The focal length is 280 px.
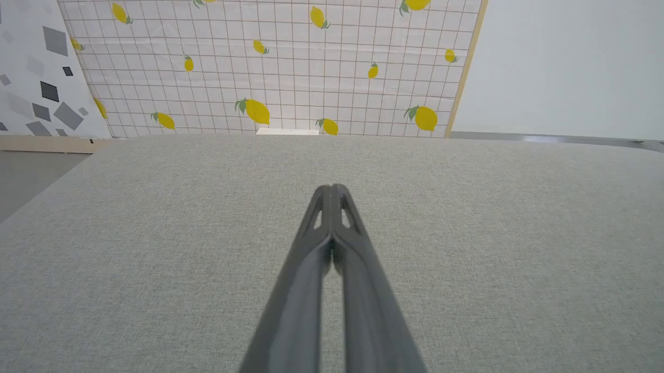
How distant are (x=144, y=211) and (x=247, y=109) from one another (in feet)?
2.347

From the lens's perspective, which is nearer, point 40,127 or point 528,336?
point 528,336

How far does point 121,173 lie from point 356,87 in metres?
0.727

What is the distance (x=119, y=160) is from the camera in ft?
1.315

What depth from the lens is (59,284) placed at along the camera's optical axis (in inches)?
9.06

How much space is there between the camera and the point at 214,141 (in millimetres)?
451

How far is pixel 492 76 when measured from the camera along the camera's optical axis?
106.0cm

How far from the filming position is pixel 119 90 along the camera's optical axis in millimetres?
901

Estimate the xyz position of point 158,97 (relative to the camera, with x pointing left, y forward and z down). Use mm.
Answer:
(606, 919, -311)

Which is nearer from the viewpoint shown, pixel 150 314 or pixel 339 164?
pixel 150 314

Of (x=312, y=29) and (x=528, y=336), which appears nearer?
(x=528, y=336)

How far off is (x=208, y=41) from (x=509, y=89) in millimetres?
1126

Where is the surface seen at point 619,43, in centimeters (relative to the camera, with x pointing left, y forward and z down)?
(-108.5, 98.8, -53.9)

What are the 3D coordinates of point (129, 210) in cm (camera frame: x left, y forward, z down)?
(23.5, 30.8, 2.8)

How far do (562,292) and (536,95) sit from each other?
45.97 inches

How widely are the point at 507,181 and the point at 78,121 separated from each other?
4.417 feet

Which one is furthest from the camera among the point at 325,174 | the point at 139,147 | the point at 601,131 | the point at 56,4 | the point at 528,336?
the point at 601,131

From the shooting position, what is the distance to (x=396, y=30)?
809 mm

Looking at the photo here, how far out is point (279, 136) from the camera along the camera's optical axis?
18.50 inches

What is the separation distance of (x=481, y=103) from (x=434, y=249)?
3.518ft

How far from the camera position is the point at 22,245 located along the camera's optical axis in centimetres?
26.1

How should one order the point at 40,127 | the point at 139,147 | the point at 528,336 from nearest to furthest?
1. the point at 528,336
2. the point at 139,147
3. the point at 40,127

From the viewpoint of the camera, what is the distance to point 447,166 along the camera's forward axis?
0.399 metres
